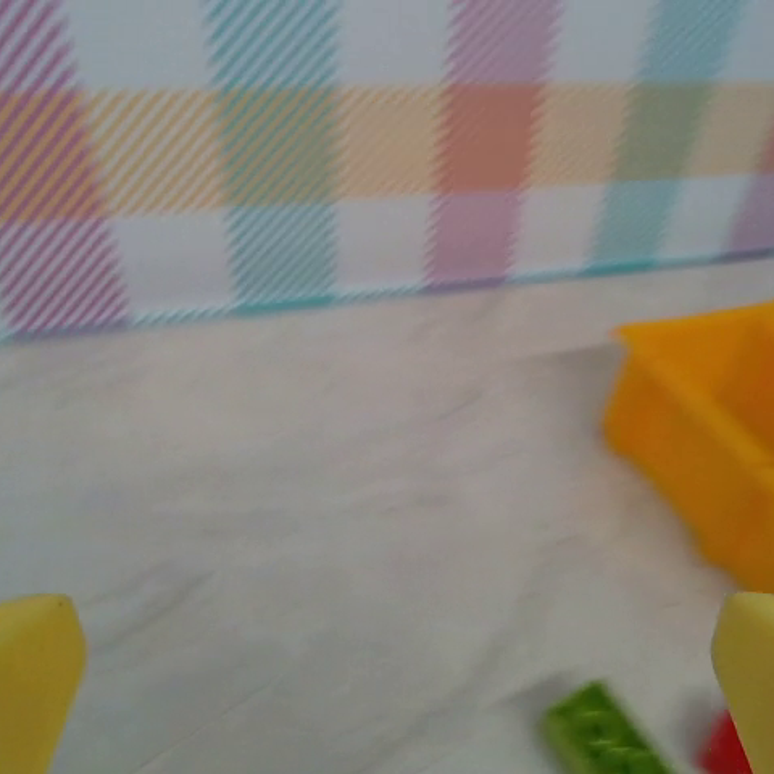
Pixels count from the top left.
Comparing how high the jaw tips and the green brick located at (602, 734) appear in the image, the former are higher.
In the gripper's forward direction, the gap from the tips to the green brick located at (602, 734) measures 0.102 m.
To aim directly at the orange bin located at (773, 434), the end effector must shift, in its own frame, down.
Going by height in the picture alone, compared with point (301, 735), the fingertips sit higher.
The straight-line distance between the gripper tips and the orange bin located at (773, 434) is 0.413 m.
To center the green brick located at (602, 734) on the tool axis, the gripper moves 0.086 m to the right and 0.169 m down.
